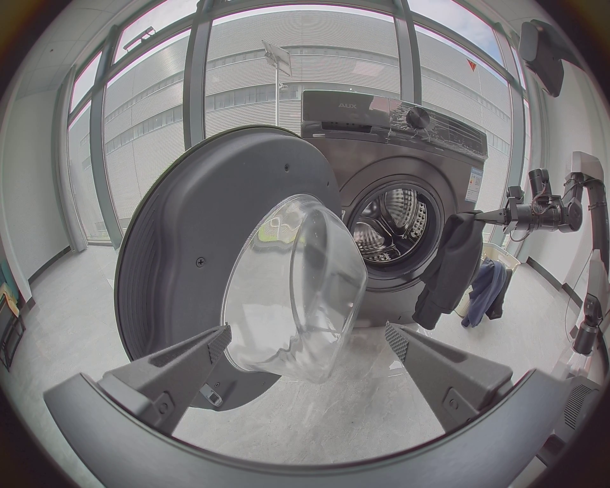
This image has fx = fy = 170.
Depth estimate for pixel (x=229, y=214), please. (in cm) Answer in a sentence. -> Relative to the camera, pixel (x=229, y=214) sits at a depth of 12.3 cm.
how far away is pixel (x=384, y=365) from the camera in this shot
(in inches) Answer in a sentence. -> The distance from the camera to pixel (x=384, y=365) is 20.1 in.
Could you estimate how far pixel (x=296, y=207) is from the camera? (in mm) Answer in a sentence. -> The z-distance from the camera to pixel (x=296, y=207) is 199 mm.
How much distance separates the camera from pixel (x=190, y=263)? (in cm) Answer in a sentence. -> The depth of pixel (x=190, y=263) is 10.1 cm.
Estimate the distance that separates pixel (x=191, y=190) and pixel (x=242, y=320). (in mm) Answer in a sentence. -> From pixel (x=191, y=190) to pixel (x=242, y=320) it is 128 mm.
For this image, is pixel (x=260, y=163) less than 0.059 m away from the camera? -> No
